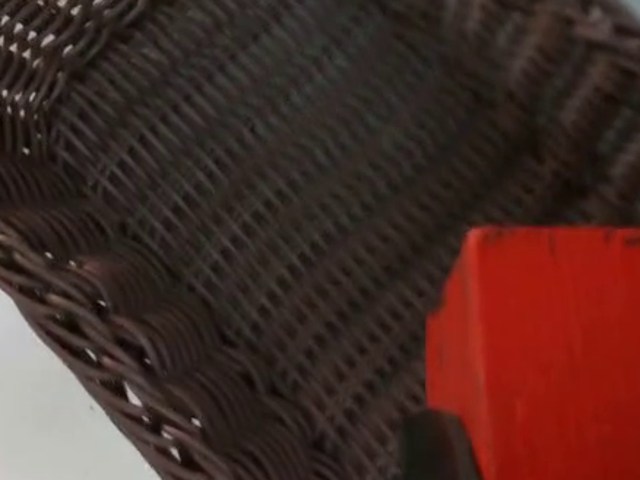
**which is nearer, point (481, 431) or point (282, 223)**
point (481, 431)

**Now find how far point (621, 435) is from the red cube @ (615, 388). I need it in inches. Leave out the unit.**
0.2

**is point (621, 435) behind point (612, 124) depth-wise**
Nope.

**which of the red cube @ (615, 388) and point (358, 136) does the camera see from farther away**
point (358, 136)

